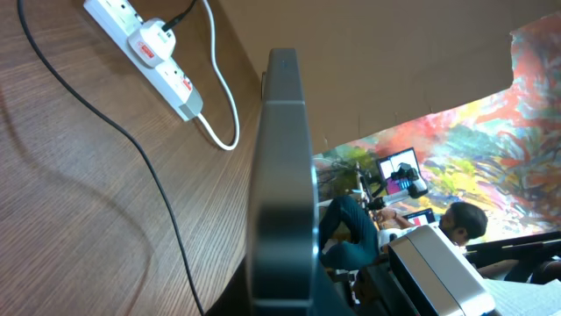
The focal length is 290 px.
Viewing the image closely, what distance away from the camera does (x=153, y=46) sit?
373mm

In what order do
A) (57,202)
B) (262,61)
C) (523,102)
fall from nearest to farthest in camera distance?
(57,202) < (262,61) < (523,102)

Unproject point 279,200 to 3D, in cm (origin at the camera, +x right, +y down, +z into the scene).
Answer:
(0.0, 0.8, 5.3)

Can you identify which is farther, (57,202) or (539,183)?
(539,183)

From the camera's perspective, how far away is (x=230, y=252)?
1.598ft

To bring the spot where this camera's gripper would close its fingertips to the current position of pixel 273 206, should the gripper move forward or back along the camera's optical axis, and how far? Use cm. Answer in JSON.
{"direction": "back", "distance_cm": 4.3}

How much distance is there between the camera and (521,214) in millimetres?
2902

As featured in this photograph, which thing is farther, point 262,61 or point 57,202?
point 262,61

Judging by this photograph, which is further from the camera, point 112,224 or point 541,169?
point 541,169

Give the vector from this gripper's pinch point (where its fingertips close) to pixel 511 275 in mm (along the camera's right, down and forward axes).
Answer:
(164, 49, 104)

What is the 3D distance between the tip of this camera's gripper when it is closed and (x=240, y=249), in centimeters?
44.8

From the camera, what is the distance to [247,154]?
0.652 meters

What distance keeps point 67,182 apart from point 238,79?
513 mm

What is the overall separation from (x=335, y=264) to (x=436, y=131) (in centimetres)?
162.3

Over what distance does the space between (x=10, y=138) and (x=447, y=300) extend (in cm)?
34.1

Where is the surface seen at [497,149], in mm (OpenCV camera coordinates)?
(1972, -83, 2562)

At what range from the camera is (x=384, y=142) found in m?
2.656

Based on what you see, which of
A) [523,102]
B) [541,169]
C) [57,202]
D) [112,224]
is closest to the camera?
[57,202]

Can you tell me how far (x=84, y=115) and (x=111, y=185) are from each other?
0.275 ft

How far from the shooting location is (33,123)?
0.266m

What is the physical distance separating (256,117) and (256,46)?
0.214 m

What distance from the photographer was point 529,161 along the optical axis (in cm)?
258.2

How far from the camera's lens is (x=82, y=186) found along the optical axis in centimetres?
29.0

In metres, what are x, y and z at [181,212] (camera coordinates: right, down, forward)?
(-0.142, 0.078, 0.407)

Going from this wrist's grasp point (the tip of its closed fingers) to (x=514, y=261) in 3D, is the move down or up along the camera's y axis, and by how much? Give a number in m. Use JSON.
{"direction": "down", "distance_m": 0.045}

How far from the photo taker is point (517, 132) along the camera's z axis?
8.004 feet

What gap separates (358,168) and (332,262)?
1.114 metres
